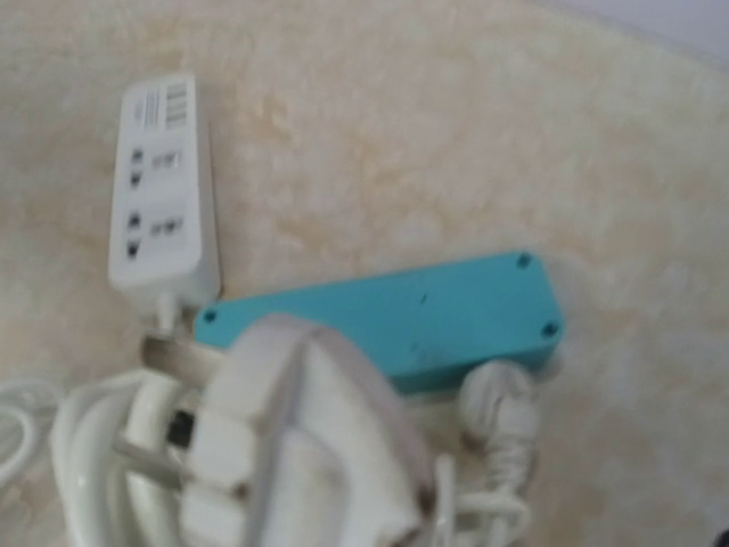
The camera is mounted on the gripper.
> What's the camera's distance to point (367, 255)? A rough figure will do. Spell it out.
twelve inches
> What's the camera's distance to point (597, 201)? A rough figure will do. Spell it out.
twelve inches
> What's the camera's distance to point (677, 41)? A rough figure will do. Spell it out.
fifteen inches
> What's the camera's distance to point (516, 125)? A rough figure will do. Spell it out.
fourteen inches
> What's the camera's distance to point (559, 94)? A rough figure will do. Spell it out.
fourteen inches
